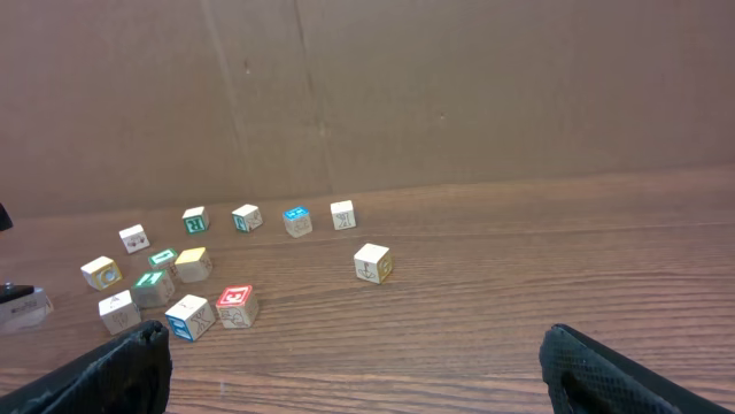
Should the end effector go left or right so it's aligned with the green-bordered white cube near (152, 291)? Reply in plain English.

For alignment with the green-bordered white cube near (152, 291), the direction of travel is left.

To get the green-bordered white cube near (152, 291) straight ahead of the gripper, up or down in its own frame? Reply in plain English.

In gripper coordinates, the vertical direction toward the green-bordered white cube near (152, 291) is down.

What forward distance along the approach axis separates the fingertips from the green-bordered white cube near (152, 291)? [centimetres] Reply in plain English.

Measured along the approach axis, the fingertips are short of the green-bordered white cube near (152, 291) by 26.7 cm.

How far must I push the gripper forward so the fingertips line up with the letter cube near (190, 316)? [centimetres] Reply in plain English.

Looking down the gripper's axis, the fingertips are behind the letter cube near (190, 316) by 20.9 cm.

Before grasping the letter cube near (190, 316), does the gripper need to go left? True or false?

True

